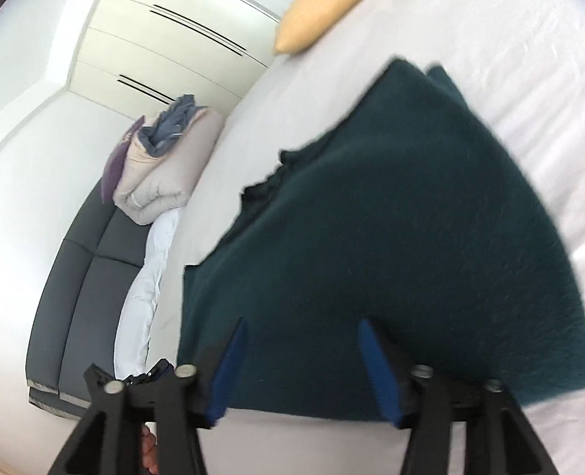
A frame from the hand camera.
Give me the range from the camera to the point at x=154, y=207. 48.5 in
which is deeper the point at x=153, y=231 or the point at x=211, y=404 The point at x=153, y=231
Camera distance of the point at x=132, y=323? 34.1 in
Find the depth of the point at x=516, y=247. 3.0 in
